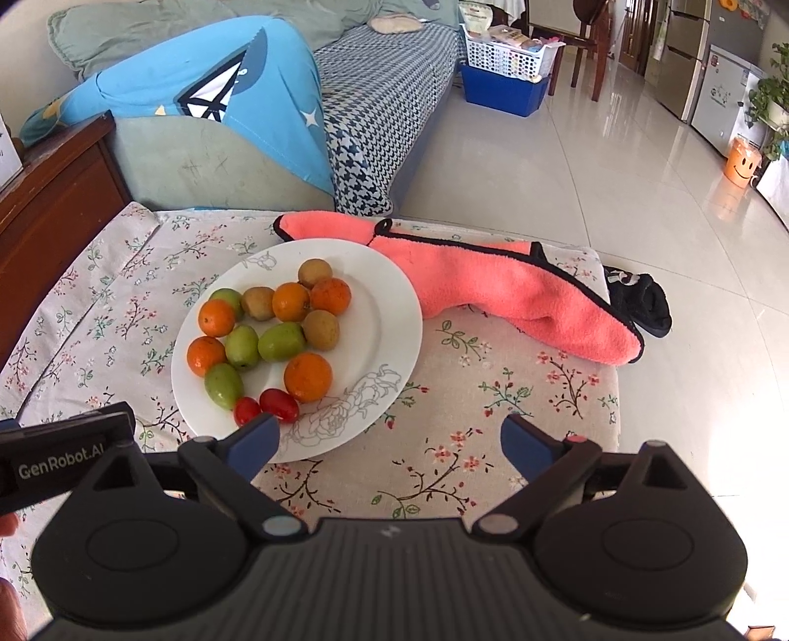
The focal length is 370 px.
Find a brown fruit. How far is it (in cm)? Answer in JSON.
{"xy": [321, 326], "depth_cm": 25.5}
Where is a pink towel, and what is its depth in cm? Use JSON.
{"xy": [511, 281], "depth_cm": 26.2}
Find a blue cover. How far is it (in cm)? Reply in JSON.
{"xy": [247, 74], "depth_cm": 27.9}
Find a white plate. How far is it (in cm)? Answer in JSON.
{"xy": [374, 359], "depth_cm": 25.6}
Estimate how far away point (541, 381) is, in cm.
25.7
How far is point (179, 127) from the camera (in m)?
0.334
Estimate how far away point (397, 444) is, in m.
0.234
